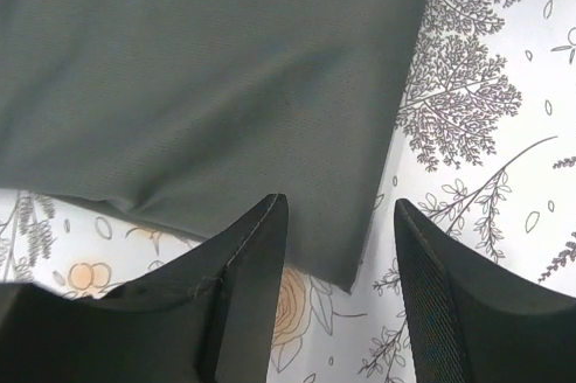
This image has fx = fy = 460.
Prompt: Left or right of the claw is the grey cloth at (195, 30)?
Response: left

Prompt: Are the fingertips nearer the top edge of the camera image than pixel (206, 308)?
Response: yes

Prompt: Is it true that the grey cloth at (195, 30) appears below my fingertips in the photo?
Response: no

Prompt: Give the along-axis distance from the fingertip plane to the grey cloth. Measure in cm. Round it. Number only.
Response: 7

